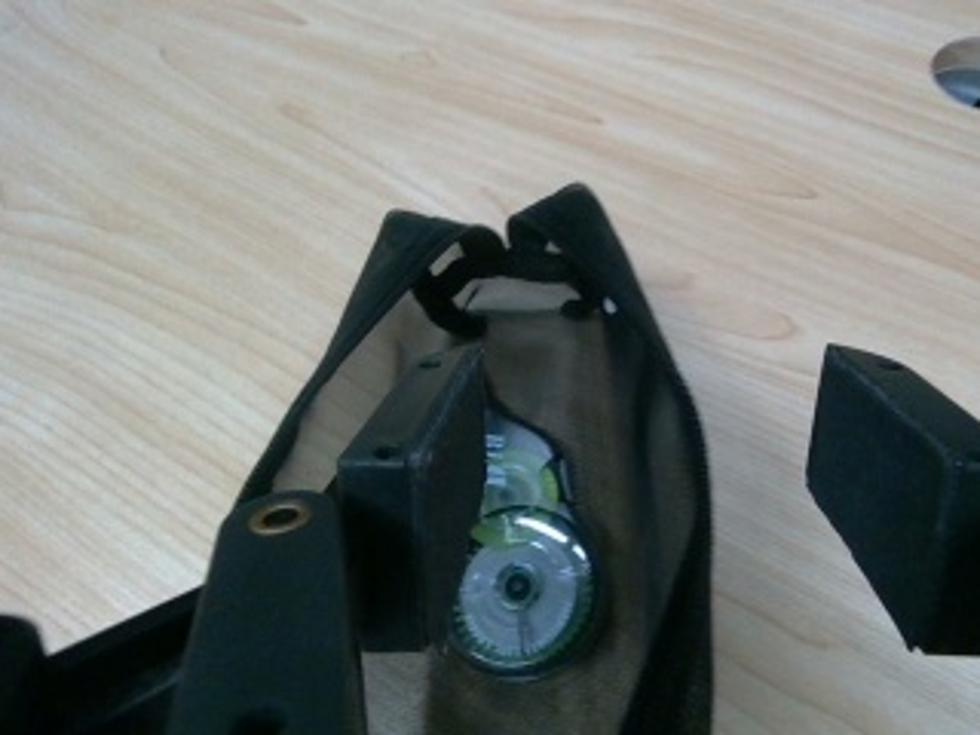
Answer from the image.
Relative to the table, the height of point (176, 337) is zero centimetres.
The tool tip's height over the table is eleven centimetres.
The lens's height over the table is twenty-one centimetres.
